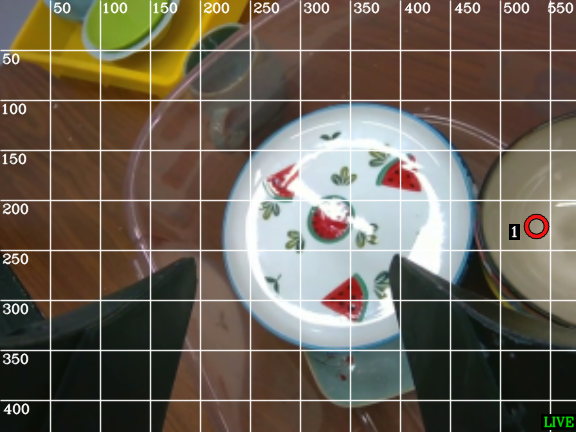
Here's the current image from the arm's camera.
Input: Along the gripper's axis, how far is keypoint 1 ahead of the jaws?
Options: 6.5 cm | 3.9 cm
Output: 6.5 cm
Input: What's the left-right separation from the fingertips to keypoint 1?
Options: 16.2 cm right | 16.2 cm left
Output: 16.2 cm right
